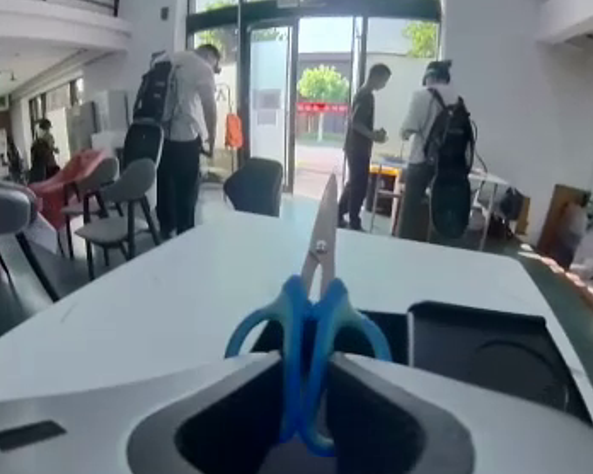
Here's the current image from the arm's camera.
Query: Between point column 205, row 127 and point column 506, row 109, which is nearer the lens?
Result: Point column 205, row 127
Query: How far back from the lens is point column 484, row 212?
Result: 209 cm
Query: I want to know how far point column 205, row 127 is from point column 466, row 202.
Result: 204 cm
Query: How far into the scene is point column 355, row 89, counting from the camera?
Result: 298 cm
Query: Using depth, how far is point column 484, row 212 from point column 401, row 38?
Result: 233 cm
